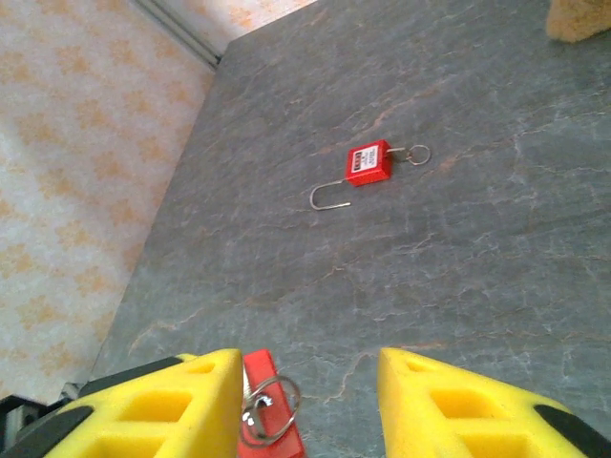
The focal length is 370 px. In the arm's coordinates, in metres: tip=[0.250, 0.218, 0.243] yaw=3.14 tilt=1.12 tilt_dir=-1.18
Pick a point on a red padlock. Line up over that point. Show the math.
Red padlock: pixel (274, 419)
Where the gripper would land: (522, 412)
Offset right in the picture ≈ -0.035 m
Offset up in the picture ≈ -0.010 m
Picture right, in the arm's axes = (cos(yaw), sin(yaw)) = (cos(3.14), sin(3.14)) = (-1.000, 0.002)
Picture up, in the arm's axes = (-sin(yaw), cos(yaw)) = (-0.002, -1.000)
Move = offset right * picture right + offset up * picture up = -0.035 * (-1.000, 0.002) + (-0.010) * (-0.002, -1.000) = (0.035, 0.010) m
Target = tip + move = (0.250, 0.218) + (0.035, 0.010) = (0.285, 0.228) m
Distance to move = sqrt(0.035^2 + 0.010^2) = 0.036 m
Lined up already (within 0.02 m)? 0.036 >= 0.02, so no
